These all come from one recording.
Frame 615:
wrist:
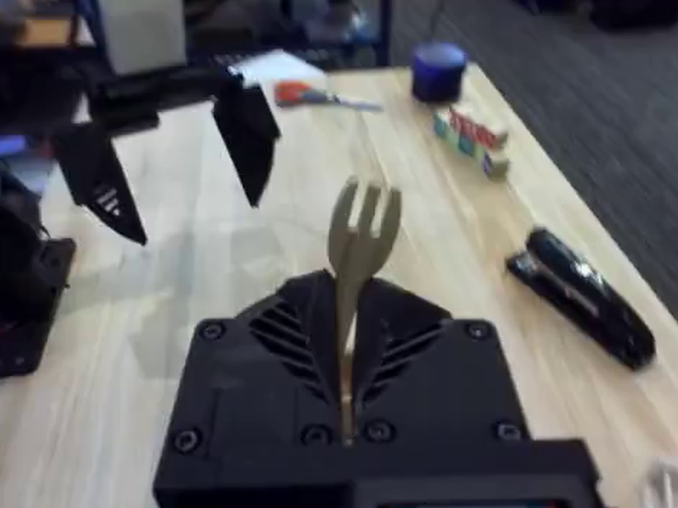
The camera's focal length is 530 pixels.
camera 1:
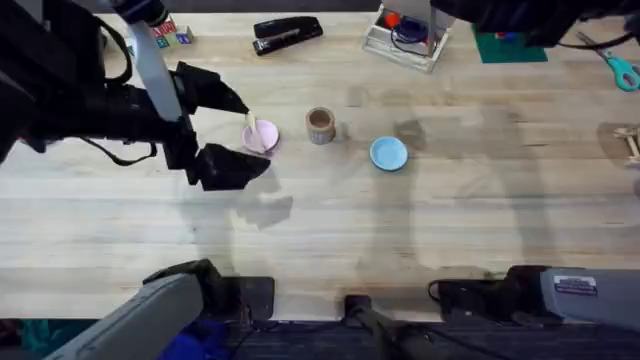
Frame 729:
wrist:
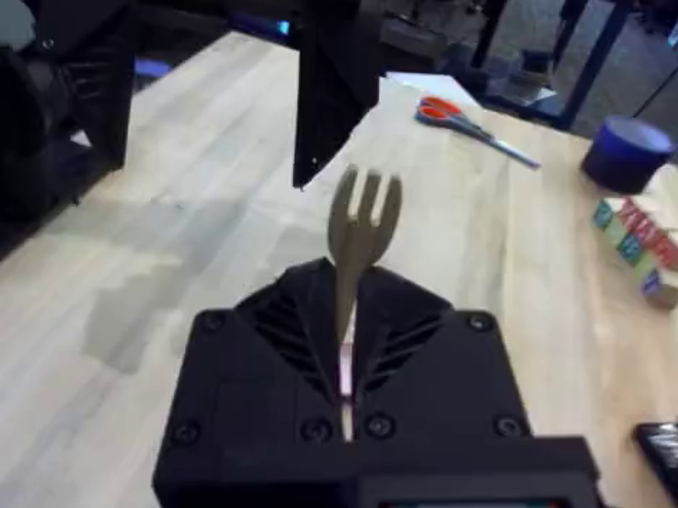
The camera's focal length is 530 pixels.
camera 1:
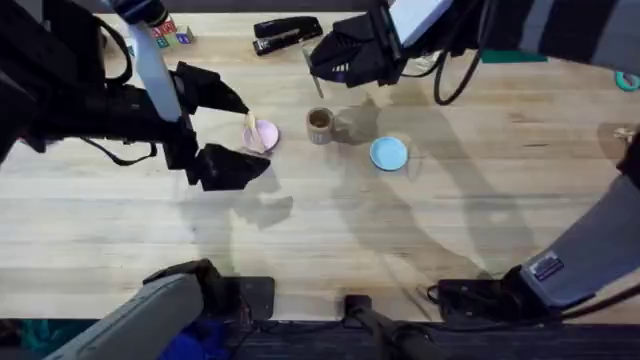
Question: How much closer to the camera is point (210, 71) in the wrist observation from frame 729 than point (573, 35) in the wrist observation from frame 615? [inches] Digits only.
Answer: 104.4

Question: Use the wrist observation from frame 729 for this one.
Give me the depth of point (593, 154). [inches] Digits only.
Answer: 29.1

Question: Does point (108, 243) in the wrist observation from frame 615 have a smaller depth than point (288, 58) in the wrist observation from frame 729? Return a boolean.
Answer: true

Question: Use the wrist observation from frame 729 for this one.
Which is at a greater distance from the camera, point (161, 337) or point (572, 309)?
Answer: point (572, 309)

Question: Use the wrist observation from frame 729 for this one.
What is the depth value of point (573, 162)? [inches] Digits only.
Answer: 30.7

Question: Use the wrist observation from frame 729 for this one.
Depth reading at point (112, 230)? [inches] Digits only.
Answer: 19.4

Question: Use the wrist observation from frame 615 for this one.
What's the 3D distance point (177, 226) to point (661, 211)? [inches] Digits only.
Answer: 82.6

